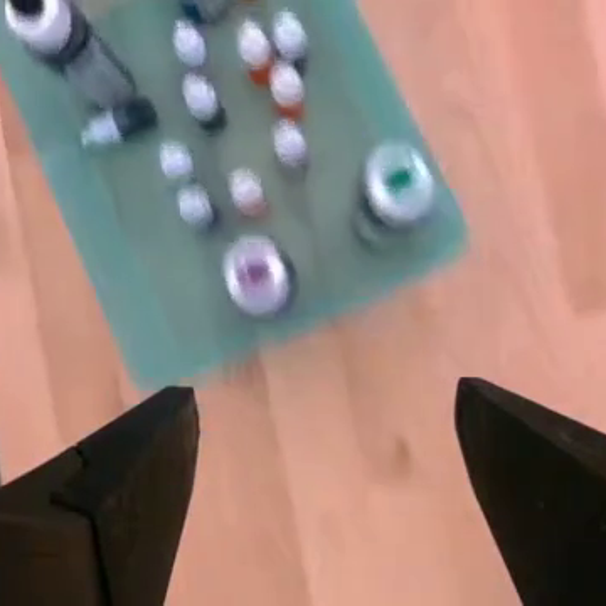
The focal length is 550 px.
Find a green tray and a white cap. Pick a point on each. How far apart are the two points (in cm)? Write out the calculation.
Green tray: pixel (182, 330), depth ~ 34.1 cm
White cap: pixel (191, 47), depth ~ 33.2 cm
Offset across the image ~ 17.3 cm
Depth offset = 34.1 - 33.2 = 0.9 cm
Total distance = sqrt(offset across the image**2 + depth offset**2) = sqrt(17.3**2 + 0.9**2) = 17.3 cm
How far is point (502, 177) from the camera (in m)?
0.327
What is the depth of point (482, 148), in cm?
32.9
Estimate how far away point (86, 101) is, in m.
0.353
